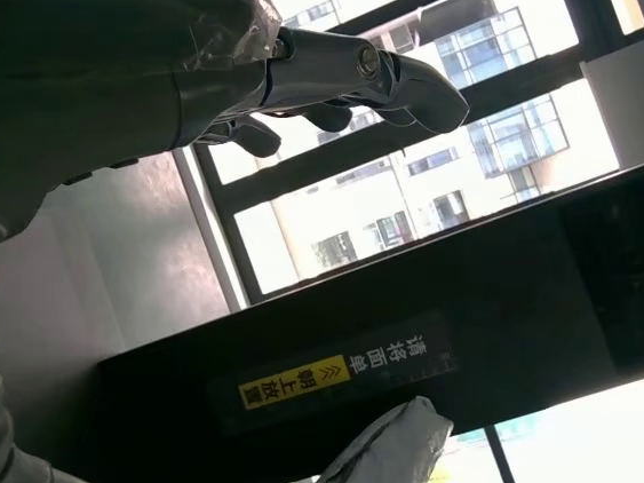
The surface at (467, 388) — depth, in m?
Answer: 0.335 metres.
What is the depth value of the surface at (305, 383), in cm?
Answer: 35.7 centimetres.
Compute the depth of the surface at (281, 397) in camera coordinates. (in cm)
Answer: 36.0 centimetres.
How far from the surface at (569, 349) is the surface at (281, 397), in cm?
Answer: 20.1 centimetres.
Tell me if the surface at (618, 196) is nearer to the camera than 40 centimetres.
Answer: Yep.
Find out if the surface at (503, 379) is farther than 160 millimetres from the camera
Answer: Yep.
